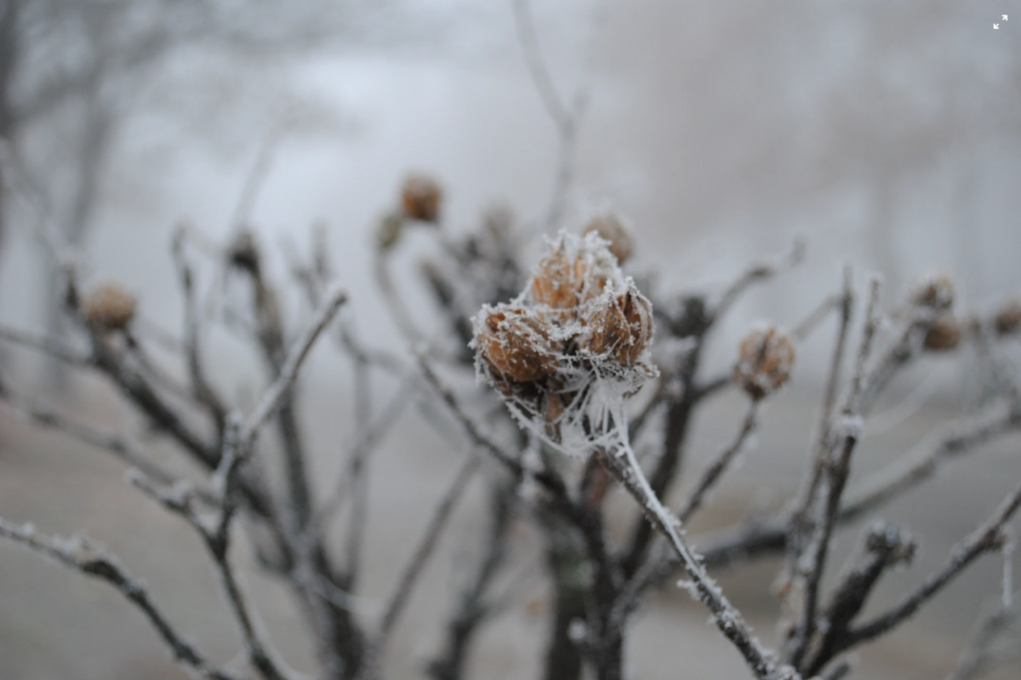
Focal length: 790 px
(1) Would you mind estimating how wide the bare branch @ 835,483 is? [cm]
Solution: approximately 0.5 centimetres
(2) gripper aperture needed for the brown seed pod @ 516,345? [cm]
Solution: approximately 1.7 centimetres
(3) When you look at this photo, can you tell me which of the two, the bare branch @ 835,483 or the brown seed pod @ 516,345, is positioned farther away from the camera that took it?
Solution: the bare branch
